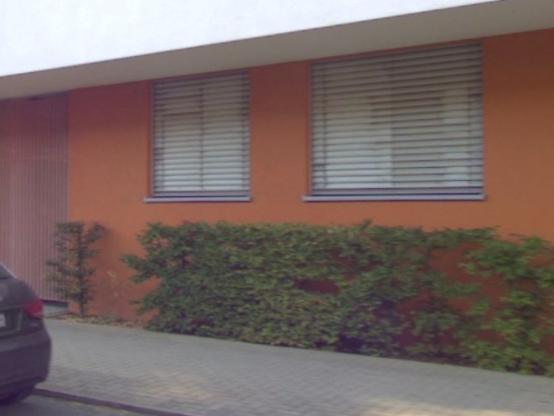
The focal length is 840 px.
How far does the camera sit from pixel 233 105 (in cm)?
1043

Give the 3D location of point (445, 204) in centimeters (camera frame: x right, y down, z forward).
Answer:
(165, -4, 914)

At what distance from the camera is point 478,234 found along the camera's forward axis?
8.42m

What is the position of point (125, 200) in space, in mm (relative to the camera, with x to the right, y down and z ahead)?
(-2019, -102, 11049)

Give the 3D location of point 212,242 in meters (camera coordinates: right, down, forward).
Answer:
(-0.75, 0.38, 9.59)

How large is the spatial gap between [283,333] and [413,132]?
249cm

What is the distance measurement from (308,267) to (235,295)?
0.85 m

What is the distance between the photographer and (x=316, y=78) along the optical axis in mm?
9913

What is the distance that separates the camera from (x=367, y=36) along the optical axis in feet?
28.6

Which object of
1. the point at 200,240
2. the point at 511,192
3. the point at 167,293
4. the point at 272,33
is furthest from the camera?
the point at 167,293

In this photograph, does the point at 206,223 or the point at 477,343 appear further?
the point at 206,223

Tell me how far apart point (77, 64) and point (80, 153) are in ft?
7.10

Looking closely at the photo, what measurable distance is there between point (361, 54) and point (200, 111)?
221 cm

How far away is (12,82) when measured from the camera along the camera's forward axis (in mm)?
10603

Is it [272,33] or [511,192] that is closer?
[272,33]

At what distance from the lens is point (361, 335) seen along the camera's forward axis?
8.76m

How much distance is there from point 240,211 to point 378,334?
7.71 ft

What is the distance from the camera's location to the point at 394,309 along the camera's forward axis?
29.3ft

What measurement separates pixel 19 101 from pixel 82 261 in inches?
112

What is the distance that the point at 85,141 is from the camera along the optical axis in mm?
11409

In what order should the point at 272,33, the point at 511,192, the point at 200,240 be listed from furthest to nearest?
1. the point at 200,240
2. the point at 511,192
3. the point at 272,33

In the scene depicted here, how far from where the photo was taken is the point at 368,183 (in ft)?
31.7

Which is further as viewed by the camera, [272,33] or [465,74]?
[465,74]
